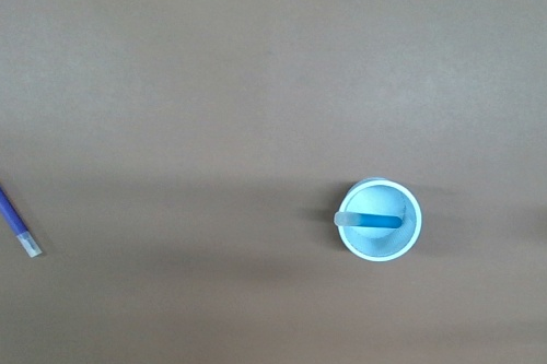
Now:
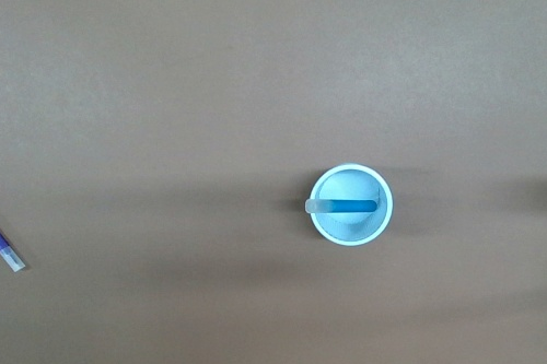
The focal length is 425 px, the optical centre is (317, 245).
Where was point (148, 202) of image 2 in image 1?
[171, 199]
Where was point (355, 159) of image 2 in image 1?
[383, 174]
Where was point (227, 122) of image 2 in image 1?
[258, 127]
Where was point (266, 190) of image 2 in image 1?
[291, 198]
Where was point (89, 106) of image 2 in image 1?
[122, 99]
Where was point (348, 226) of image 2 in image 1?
[371, 241]
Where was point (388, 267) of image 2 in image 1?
[407, 284]
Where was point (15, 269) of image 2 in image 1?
[32, 255]
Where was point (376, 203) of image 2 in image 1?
[401, 220]
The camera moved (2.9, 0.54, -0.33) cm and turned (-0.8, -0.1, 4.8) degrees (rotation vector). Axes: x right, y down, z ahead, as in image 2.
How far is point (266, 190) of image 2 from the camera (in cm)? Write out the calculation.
In image 1: (291, 198)
Lens distortion: small
With the camera's turn undone = (291, 198) rotated by (0.8, 0.1, -4.8) degrees = (288, 194)
Parallax in x = 288 - 266 = 22 px
Pixels from centre = 288 - 317 = -29 px
Depth = (focal length * move right - pixels from centre * move ahead) / parallax = (425 * 2.9 - (-29) * (-0.33)) / 22 = (1232.5 - 9.57) / 22 = 1222.93 / 22 = 55.6 cm
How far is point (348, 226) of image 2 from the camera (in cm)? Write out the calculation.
In image 1: (371, 241)
Lens distortion: small
With the camera's turn undone = (371, 241) rotated by (0.8, 0.1, -4.8) degrees = (371, 231)
Parallax in x = 371 - 348 = 23 px
Pixels from centre = 371 - 317 = 54 px
Depth = (focal length * move right - pixels from centre * move ahead) / parallax = (425 * 2.9 - 54 * (-0.33)) / 23 = (1232.5 - (-17.82)) / 23 = 1250.32 / 23 = 54.4 cm
